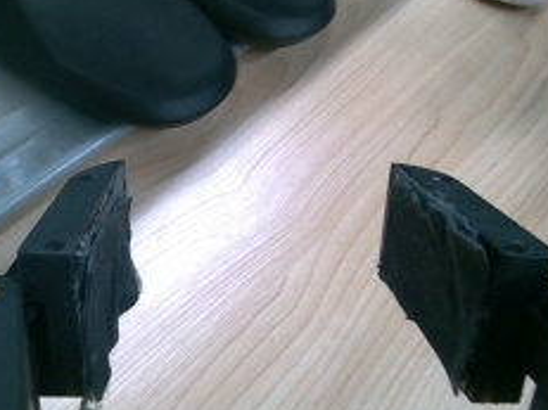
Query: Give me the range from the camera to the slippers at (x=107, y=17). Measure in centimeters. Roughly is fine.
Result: 25 centimeters
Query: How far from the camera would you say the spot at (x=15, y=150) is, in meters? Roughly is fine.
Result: 0.23 meters
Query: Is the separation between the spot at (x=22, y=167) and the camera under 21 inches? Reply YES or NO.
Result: YES
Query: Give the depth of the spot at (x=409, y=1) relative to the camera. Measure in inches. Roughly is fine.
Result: 15 inches
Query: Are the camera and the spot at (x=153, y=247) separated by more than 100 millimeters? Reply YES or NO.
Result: YES
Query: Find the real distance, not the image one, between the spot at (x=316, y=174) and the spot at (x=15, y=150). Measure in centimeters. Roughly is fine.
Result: 16 centimeters
